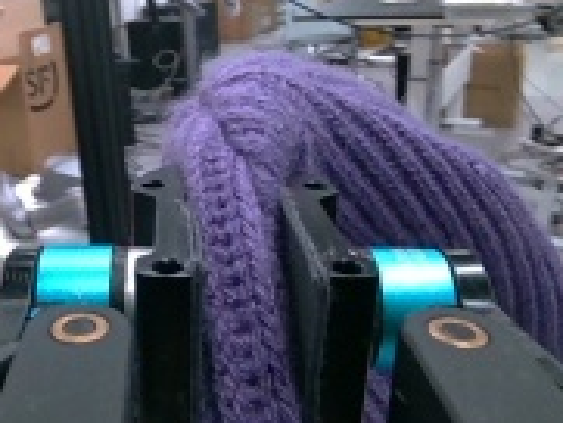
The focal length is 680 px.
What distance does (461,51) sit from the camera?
10.504ft

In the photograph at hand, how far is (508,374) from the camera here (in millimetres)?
69

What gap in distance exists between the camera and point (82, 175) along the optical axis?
1.468 m

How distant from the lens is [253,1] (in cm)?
516.9

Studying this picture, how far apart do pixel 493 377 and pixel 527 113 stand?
3.555 m

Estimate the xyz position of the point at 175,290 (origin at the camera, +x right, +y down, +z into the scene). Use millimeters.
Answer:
(-13, 10, 81)

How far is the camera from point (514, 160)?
2.921m

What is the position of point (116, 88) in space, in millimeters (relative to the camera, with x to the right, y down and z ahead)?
(-356, -265, 1413)

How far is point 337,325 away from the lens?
0.273ft

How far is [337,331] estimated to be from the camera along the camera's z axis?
0.274 feet

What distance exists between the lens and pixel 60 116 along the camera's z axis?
2904 mm

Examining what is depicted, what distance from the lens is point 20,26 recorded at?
3.125m

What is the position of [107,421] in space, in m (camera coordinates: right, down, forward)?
(-0.015, 0.018, 0.057)
